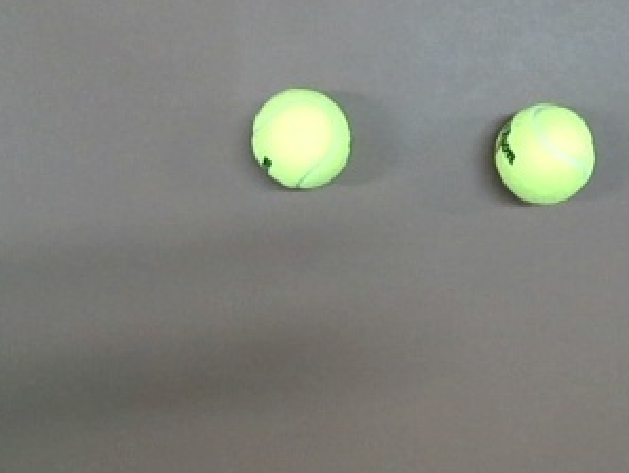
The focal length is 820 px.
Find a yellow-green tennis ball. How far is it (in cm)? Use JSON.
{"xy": [302, 140], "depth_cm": 53.2}
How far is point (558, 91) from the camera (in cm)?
58.9
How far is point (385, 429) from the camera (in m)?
0.616
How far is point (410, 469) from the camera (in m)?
0.620
